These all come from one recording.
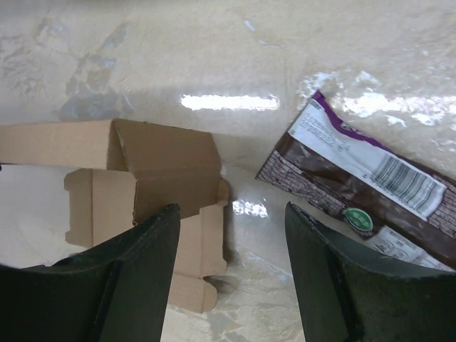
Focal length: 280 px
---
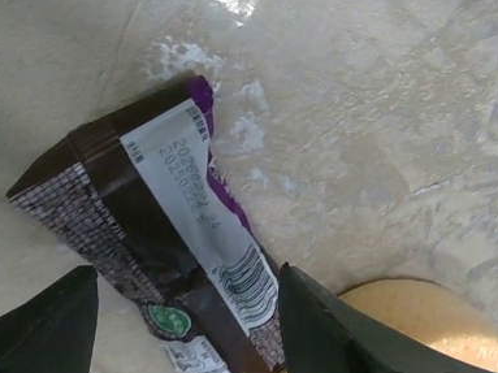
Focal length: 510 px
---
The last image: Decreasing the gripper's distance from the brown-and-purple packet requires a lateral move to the left.
